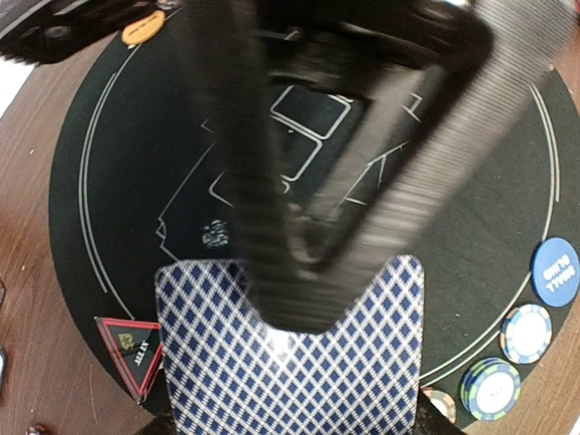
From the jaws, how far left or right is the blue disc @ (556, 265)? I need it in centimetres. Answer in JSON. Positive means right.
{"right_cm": 17.9}
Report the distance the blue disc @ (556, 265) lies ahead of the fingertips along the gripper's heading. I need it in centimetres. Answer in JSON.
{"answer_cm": 7.3}
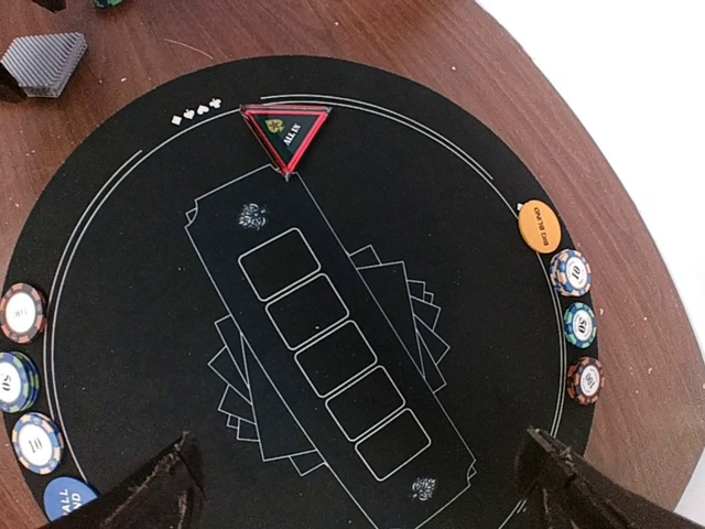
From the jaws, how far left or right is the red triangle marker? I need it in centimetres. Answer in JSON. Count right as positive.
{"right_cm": -5.6}
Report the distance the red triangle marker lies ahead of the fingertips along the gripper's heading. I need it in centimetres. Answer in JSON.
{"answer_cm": 21.1}
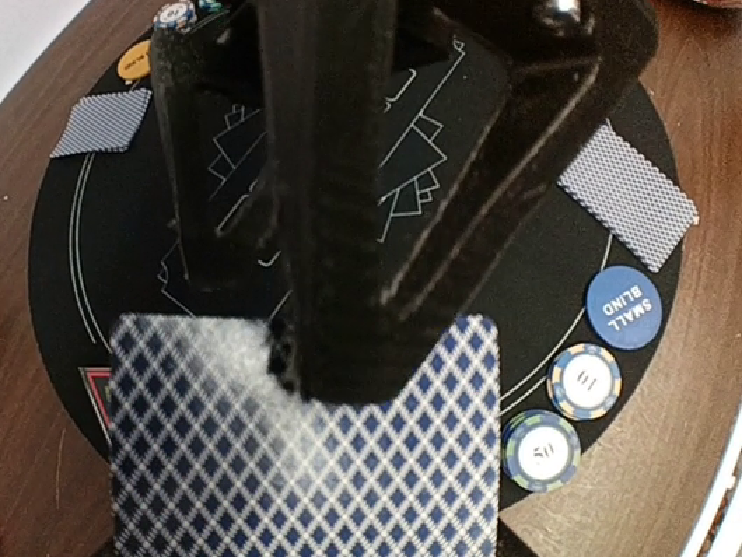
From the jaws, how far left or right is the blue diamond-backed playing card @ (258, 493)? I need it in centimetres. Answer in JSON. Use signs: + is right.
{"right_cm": -0.9}
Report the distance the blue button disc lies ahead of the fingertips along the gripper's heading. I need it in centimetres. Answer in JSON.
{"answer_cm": 13.2}
